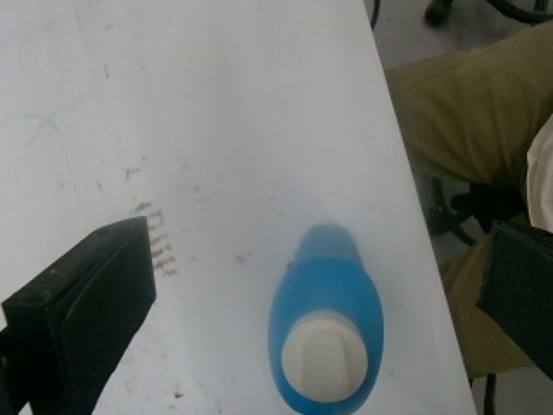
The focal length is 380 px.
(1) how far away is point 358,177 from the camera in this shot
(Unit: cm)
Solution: 32 centimetres
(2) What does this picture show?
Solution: A blue bottle with a white cap is on a marked white table between two black gripper fingers, with a person in brownish trousers beside the table.
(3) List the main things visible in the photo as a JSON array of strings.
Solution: ["blue bottle with a white cap", "white tabletop", "black gripper fingers", "person's legs in brownish trousers"]
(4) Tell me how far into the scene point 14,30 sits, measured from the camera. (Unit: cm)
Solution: 36 centimetres
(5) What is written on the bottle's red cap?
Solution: The bottle's cap is white, not red, and no writing can be seen on it.
